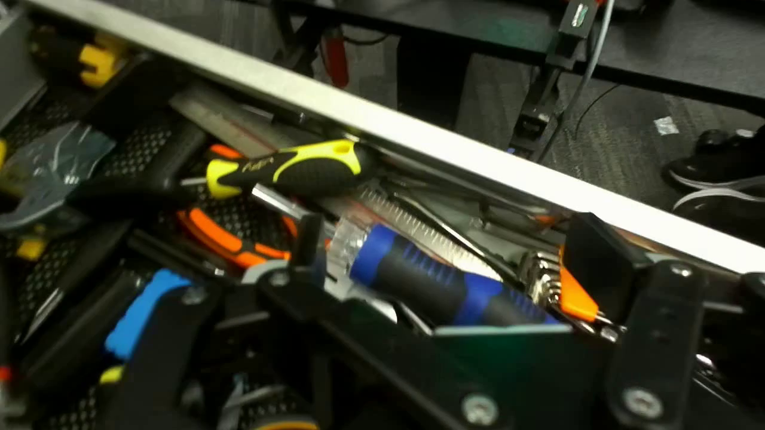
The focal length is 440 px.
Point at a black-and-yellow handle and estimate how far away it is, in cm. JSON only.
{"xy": [313, 168], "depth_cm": 28.7}
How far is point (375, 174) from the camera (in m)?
0.313
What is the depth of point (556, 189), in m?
0.269
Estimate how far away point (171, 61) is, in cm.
34.6
